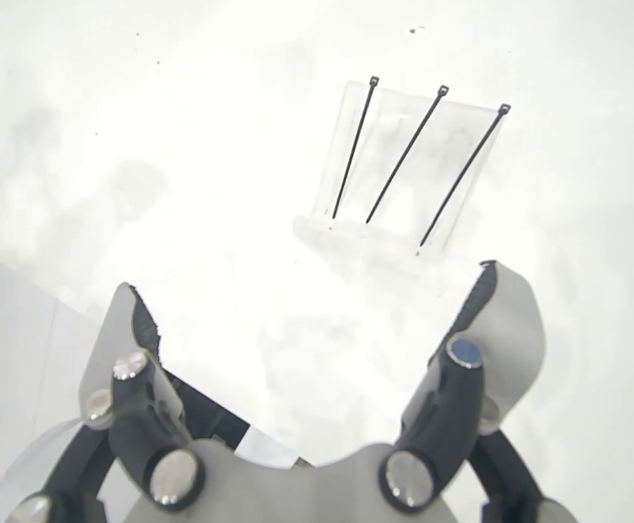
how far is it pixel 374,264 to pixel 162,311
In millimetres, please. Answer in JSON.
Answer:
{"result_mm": 218}
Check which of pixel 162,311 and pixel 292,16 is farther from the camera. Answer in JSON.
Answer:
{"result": "pixel 162,311"}
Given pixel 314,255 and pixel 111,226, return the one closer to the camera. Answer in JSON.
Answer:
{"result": "pixel 314,255"}
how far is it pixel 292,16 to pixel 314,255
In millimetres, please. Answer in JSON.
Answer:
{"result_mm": 173}
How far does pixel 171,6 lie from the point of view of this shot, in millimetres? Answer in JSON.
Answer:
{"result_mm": 234}
